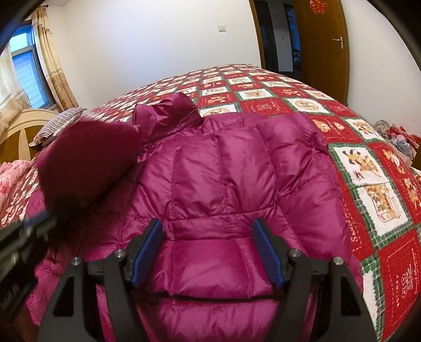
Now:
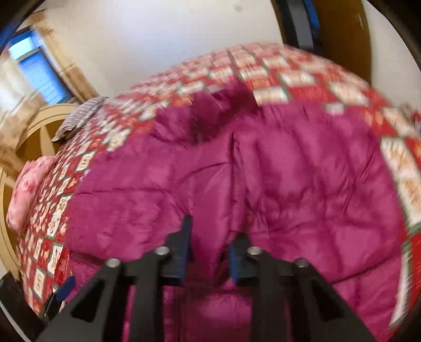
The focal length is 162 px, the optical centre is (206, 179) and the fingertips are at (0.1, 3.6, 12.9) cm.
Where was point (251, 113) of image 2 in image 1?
[193, 126]
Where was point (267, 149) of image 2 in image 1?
[185, 159]
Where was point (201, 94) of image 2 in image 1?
[143, 106]
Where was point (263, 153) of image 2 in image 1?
[180, 163]
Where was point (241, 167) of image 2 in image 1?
[157, 175]
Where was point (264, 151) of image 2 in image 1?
[182, 160]
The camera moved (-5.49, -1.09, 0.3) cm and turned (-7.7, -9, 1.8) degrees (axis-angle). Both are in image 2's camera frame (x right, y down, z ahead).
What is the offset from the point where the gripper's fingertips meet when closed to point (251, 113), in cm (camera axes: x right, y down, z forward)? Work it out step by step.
In image 1: (193, 126)
Lens distortion: too large to triangulate
Depth ≈ 20.8 cm
Right of the camera ≈ 6.5 cm
Down from the camera ≈ -9.4 cm
Offset = (right, down, depth) − fingertips = (6.5, -9.4, 20.8) − (0.1, 3.6, 12.9) = (6.4, -13.0, 7.9) cm
Between the fingers? no
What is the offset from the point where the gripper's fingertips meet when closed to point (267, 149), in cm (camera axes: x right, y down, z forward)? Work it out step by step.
In image 1: (185, 159)
Lens distortion: small
Corrected for the turn = (185, 159) rotated by (7.7, 9, -1.8) degrees = (209, 137)
Disparity in x = 209 − 267 = -58 px
Pixels from centre = 209 − 206 = 3 px
Depth = (focal length × move right − pixels from centre × move ahead) ÷ disparity = (162 × (-5.49) − 3 × 0.3) ÷ (-58) = (-889.38 − 0.9) ÷ (-58) = -890.28 ÷ (-58) = 15.3 cm
Right of the camera ≈ 6.2 cm
Down from the camera ≈ -3.0 cm
Offset = (right, down, depth) − fingertips = (6.2, -3.0, 15.3) − (0.1, 3.6, 12.9) = (6.1, -6.6, 2.4) cm
Between the fingers? no
